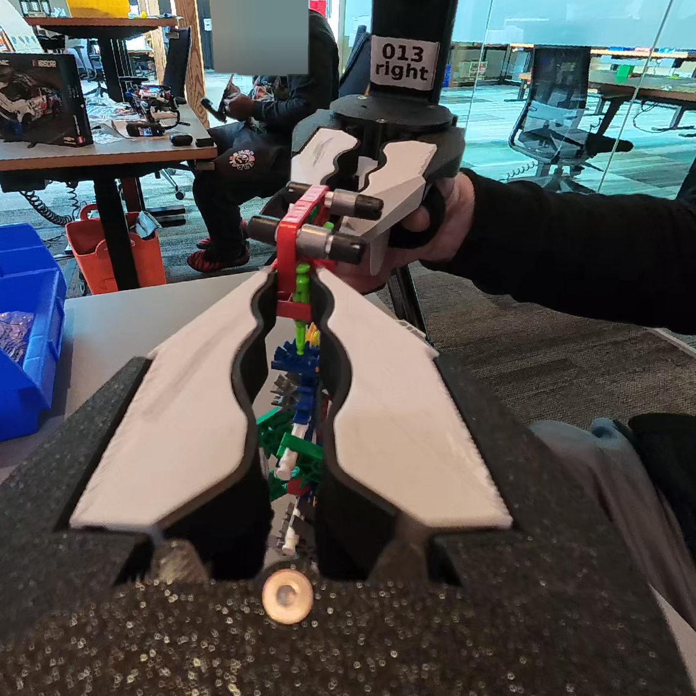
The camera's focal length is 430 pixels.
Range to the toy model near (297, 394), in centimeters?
Looks like 18 cm.
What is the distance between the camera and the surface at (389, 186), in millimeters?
About 192 mm.
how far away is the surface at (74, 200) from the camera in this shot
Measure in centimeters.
Looks like 234 cm.
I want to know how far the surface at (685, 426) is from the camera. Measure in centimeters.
Approximately 43 cm.
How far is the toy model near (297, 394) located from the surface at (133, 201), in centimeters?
Around 262 cm.
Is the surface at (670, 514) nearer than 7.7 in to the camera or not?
no
